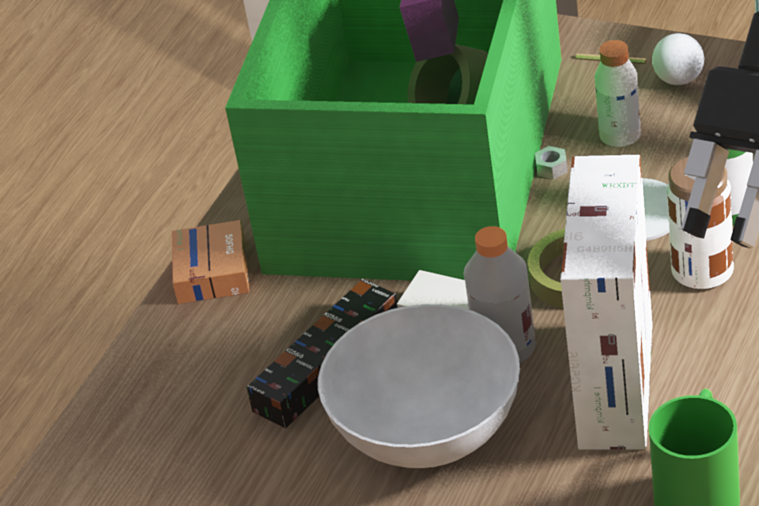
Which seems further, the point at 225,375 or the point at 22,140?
the point at 22,140

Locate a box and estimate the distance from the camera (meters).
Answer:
(308,353), 2.170 meters

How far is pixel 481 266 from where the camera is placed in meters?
2.109

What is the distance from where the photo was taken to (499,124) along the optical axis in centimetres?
218.7

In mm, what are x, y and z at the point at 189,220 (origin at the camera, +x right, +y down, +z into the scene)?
(-314, -53, 3676)

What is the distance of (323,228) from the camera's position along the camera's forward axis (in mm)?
2262

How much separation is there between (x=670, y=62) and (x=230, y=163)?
145.9 centimetres

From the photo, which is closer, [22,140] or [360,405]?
[360,405]

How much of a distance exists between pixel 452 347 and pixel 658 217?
0.296 meters

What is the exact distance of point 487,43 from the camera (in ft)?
8.279

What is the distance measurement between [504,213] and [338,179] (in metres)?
0.171

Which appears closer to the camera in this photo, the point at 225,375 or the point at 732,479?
the point at 732,479

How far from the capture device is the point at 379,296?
2.219 meters

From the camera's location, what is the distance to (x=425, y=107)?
7.017 feet

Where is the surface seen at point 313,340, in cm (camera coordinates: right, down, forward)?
(-6.5, 8.6, 218.4)

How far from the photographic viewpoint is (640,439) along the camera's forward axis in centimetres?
205.7

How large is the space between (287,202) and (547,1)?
399mm

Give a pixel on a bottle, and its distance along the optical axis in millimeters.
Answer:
(501, 288), 2108 millimeters

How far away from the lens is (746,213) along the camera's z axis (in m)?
1.880
